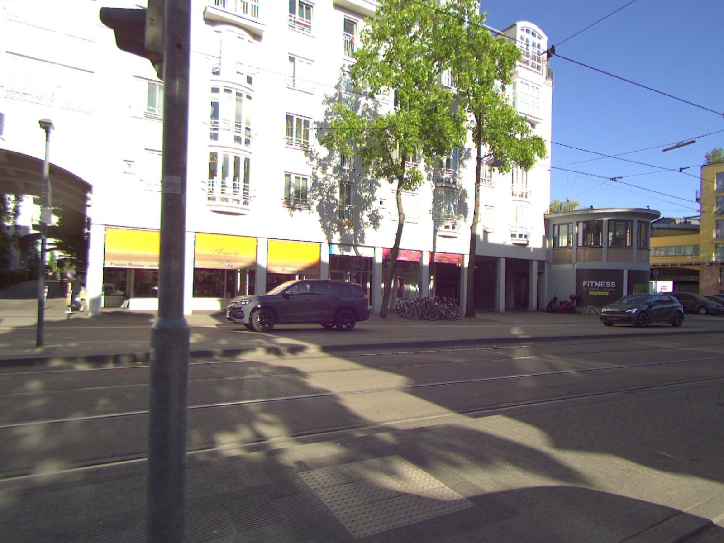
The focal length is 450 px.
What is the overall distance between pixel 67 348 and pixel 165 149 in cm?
813

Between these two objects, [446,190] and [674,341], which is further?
[446,190]

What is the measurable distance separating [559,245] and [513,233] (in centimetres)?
372

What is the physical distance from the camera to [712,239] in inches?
2165

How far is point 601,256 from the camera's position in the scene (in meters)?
29.3

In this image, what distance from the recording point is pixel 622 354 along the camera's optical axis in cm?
1103

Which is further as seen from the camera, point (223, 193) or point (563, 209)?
point (563, 209)

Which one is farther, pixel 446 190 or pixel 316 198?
pixel 446 190

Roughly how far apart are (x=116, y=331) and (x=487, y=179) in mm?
23740

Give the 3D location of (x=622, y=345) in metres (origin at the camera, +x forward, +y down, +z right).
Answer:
(12.86, 2.01, 7.38)

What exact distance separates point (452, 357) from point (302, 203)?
13995mm

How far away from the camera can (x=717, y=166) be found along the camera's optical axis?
54.8 metres

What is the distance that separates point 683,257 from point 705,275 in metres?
3.77

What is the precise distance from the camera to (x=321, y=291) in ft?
49.1

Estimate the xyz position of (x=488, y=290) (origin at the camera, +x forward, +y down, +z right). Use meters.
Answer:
(35.94, 1.48, 10.02)

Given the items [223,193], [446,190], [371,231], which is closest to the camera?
[223,193]

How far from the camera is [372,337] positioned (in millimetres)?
11669

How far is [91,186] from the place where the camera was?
16.8 metres

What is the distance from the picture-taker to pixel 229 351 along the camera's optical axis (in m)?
9.30

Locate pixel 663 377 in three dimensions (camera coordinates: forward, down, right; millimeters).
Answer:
(8314, 1851, 5503)

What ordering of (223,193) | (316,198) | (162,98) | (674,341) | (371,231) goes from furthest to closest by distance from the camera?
(371,231) → (316,198) → (223,193) → (674,341) → (162,98)

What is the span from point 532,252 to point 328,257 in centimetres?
1476

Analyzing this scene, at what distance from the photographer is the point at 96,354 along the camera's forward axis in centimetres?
802
